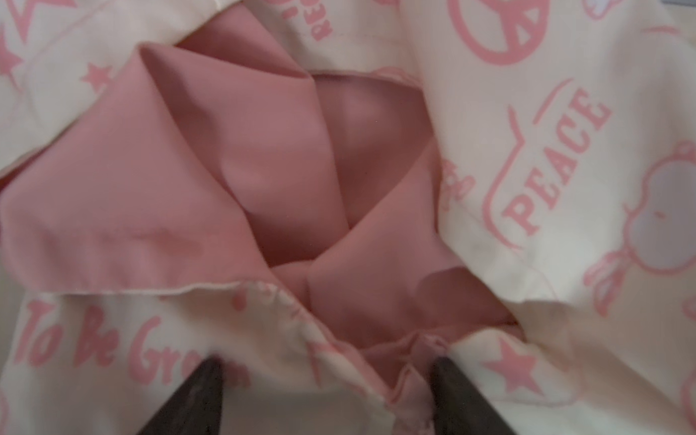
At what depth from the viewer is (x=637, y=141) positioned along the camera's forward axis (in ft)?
0.32

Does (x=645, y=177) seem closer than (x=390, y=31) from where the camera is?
Yes

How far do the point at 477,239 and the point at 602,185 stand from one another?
0.04 meters

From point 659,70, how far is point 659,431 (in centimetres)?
8.6

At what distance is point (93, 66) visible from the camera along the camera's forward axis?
0.255ft

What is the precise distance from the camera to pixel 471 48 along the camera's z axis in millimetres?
93

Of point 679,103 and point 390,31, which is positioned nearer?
point 679,103

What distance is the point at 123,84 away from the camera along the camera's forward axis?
80 millimetres

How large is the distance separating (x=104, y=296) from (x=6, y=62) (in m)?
0.06

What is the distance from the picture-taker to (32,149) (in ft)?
0.26

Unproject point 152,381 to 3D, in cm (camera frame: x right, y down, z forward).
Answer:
(-5.2, 4.0, 9.0)

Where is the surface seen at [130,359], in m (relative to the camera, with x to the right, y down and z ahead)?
(-0.058, 0.035, 0.090)

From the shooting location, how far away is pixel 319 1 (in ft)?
0.39

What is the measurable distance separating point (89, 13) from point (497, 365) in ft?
0.44

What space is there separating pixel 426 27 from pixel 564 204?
0.194 ft

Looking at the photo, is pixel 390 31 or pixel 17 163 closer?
pixel 17 163

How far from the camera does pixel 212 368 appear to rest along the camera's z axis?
0.09m

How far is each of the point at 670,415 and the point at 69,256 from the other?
156mm

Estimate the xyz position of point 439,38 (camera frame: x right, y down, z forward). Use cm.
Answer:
(2.6, -4.8, 9.4)

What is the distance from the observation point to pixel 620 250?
0.320 feet

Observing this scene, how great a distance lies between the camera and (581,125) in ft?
0.31
